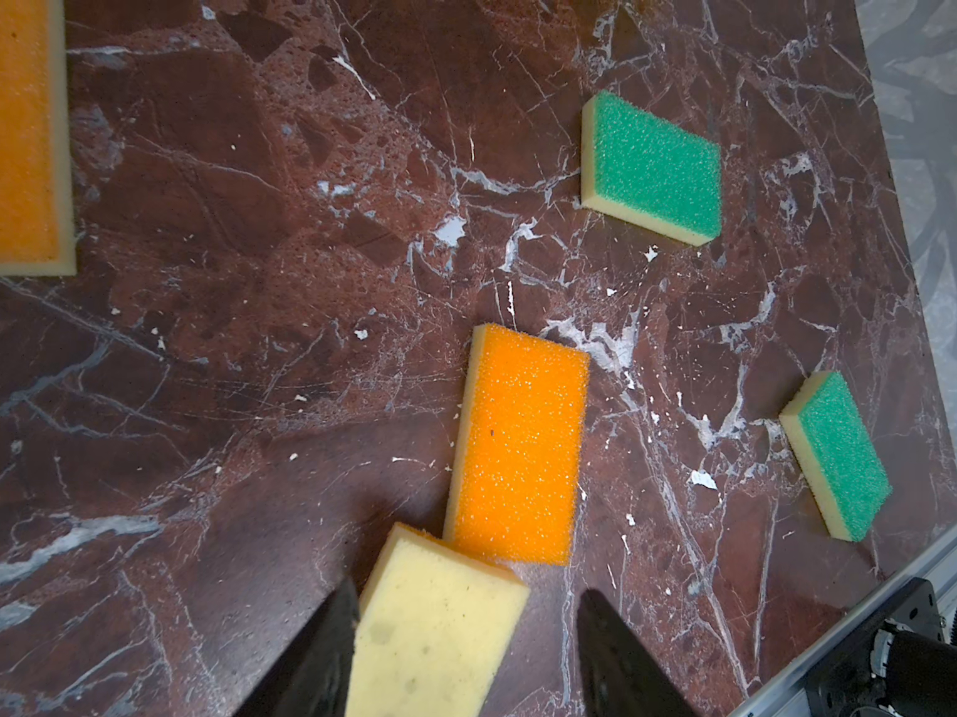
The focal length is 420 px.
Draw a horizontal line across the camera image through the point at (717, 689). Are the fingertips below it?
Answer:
no
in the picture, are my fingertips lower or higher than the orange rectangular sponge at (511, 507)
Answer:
lower
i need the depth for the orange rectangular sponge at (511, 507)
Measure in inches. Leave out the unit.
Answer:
8.7
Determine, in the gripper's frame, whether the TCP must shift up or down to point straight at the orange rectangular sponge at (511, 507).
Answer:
down
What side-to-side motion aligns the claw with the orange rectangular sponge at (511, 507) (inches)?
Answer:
1.0 right
